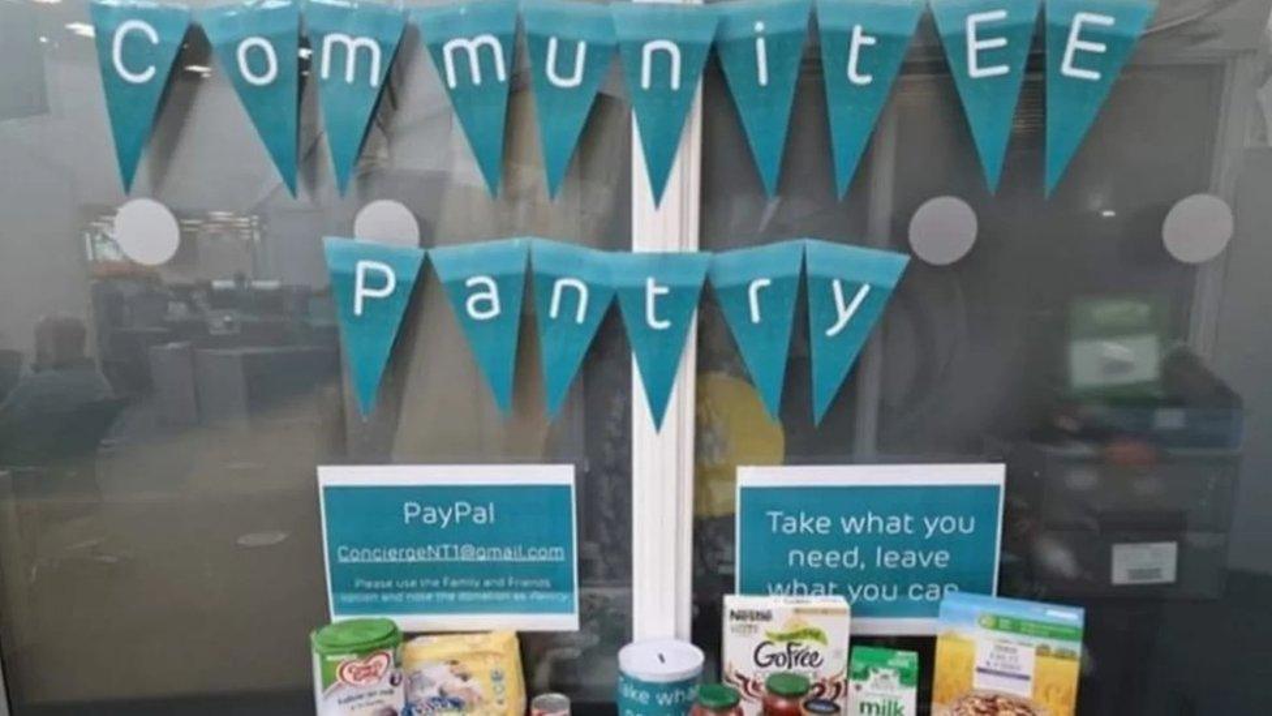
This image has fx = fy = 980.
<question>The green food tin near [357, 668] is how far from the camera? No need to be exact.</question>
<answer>105 cm.</answer>
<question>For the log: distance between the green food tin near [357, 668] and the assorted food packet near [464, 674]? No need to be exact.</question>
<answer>12 cm.</answer>
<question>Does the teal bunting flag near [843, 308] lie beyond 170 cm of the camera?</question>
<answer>No.</answer>
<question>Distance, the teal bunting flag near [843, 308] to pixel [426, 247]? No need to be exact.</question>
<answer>47 cm.</answer>
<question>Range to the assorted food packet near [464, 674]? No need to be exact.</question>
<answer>111 cm.</answer>
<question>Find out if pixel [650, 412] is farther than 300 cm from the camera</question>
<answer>No.</answer>
